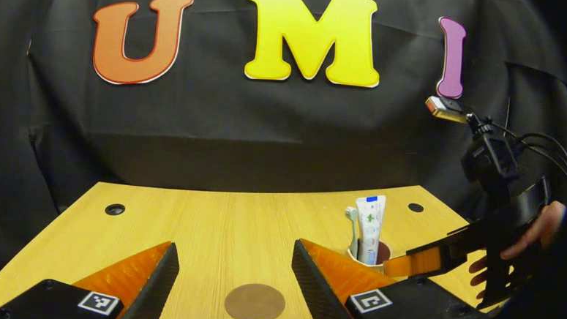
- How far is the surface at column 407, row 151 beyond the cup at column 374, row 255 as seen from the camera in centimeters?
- The front-to-back separation from the cup at column 374, row 255 back to the surface at column 407, row 151 is 33.6 centimetres.
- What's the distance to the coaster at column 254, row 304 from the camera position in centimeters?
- The distance from the camera to the coaster at column 254, row 304 is 28.4 centimetres.
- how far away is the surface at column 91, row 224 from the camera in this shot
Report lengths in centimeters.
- The camera sees the surface at column 91, row 224 at a depth of 34.7 centimetres.
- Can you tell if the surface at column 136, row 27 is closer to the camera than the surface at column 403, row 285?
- No.
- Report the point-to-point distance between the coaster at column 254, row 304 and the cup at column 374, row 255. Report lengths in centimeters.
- Going straight from the coaster at column 254, row 304 to the cup at column 374, row 255 covers 19.8 centimetres.
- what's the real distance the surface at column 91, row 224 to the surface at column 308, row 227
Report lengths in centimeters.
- Between the surface at column 91, row 224 and the surface at column 308, row 227, the distance is 47.1 centimetres.
